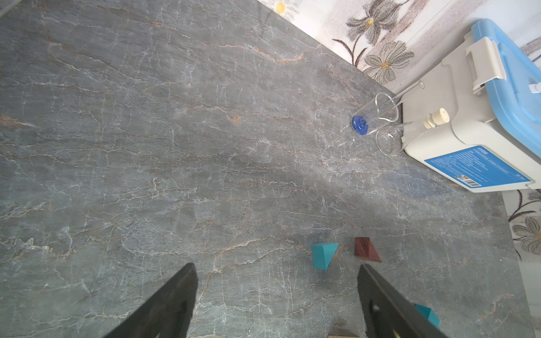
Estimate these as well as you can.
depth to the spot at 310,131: 0.348 m
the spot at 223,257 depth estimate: 0.236 m
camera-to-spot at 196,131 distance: 0.266 m
